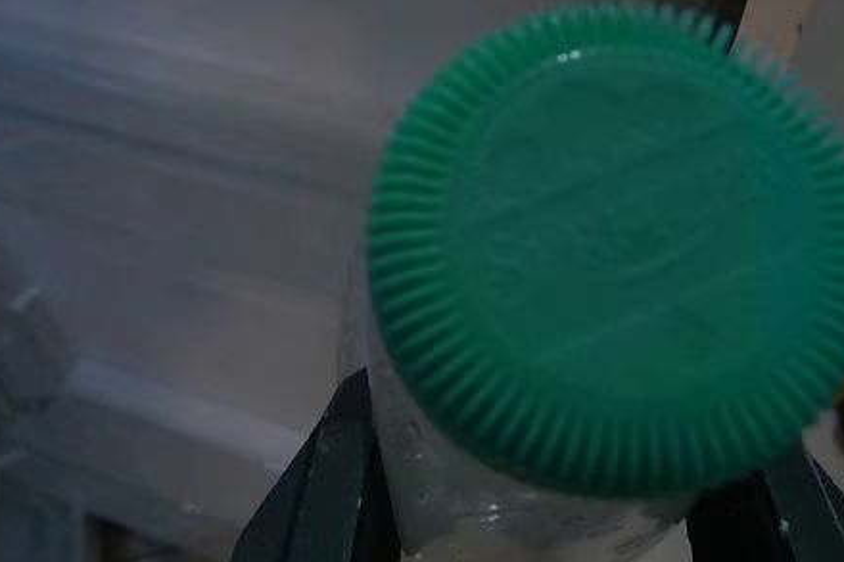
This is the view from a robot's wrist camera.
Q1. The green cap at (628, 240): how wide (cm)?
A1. 4.0 cm.

